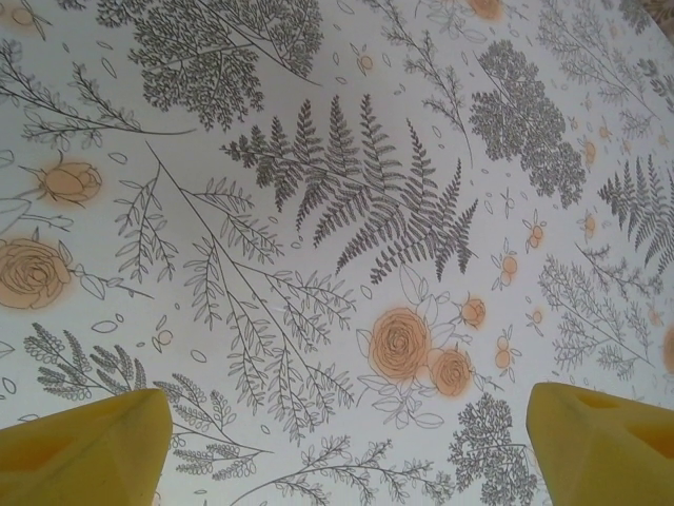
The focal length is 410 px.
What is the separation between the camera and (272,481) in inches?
7.52

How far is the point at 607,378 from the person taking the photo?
30.8cm

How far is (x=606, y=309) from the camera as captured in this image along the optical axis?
0.31 metres

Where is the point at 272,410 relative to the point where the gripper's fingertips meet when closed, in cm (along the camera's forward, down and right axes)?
(10.0, 4.0, -3.4)

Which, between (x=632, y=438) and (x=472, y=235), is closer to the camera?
(x=632, y=438)

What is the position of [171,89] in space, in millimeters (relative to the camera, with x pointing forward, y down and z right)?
(184, -74, -77)

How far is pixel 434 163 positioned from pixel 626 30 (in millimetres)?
263

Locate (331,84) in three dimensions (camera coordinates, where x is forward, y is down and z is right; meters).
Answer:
(0.221, -0.091, -0.005)

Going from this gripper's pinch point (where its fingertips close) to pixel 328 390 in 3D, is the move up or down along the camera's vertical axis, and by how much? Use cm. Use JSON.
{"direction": "down", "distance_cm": 3.5}

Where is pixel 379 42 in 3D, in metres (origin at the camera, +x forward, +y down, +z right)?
(0.238, -0.123, 0.023)

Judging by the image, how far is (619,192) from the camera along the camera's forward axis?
33.4 centimetres

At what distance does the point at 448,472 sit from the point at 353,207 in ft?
0.53

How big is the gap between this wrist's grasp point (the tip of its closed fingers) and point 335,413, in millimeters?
123

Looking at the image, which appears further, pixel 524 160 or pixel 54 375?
pixel 524 160

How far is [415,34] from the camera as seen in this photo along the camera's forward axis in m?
0.25

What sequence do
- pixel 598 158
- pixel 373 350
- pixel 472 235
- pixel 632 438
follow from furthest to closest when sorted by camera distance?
pixel 598 158, pixel 472 235, pixel 373 350, pixel 632 438

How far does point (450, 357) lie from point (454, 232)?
2.97 inches

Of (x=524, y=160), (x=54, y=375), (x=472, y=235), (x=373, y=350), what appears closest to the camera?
(x=54, y=375)

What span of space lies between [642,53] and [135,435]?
0.48m

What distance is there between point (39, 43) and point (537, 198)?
0.959ft

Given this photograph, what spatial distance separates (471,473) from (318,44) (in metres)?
0.26

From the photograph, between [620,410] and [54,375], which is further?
[54,375]

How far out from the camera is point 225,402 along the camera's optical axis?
0.18m

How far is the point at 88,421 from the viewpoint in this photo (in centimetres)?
7.4

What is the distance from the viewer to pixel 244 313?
0.629 ft

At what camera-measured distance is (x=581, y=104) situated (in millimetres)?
320

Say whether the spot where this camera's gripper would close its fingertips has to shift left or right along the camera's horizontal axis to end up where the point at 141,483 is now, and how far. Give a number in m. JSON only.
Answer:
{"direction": "left", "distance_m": 0.042}
